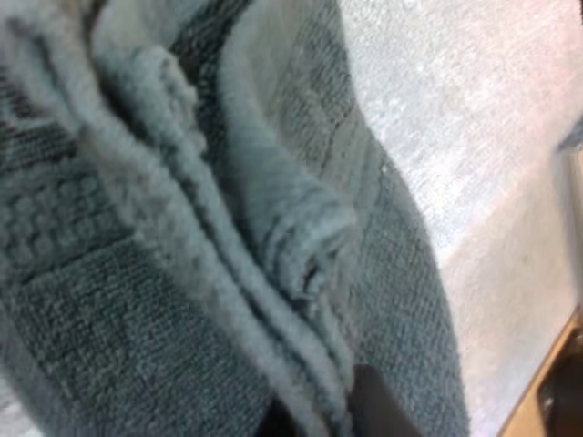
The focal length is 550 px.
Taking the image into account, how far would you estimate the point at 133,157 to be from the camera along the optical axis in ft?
0.338

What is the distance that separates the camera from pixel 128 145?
0.103 metres
